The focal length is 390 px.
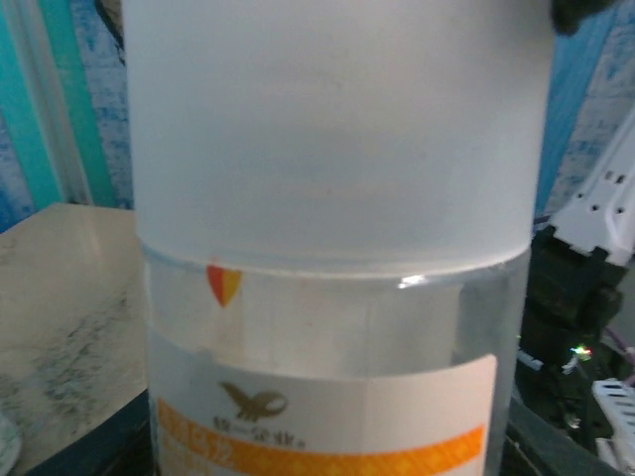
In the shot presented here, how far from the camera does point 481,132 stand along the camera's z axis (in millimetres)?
49

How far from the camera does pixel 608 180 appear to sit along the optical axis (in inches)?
13.26

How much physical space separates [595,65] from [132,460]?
720 millimetres

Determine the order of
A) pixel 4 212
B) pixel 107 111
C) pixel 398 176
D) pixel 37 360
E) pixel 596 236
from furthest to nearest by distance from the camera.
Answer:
pixel 107 111 > pixel 4 212 > pixel 37 360 > pixel 596 236 > pixel 398 176

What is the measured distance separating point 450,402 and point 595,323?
37.7 cm

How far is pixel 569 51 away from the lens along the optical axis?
1.822 ft

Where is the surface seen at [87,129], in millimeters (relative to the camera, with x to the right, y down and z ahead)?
(-428, -202, 710)

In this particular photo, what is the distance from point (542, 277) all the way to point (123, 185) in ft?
2.395

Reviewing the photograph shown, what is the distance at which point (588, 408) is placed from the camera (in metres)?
0.370

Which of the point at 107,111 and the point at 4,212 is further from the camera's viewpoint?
the point at 107,111

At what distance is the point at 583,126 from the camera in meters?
0.598

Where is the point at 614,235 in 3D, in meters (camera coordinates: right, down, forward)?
(0.254, -0.003, 0.330)

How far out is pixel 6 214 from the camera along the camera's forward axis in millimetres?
636

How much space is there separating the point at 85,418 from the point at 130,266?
9.78 inches

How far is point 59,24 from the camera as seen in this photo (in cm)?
62.8

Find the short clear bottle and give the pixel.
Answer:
[327,377]

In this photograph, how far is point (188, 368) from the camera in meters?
0.054

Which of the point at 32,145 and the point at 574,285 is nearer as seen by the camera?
the point at 574,285
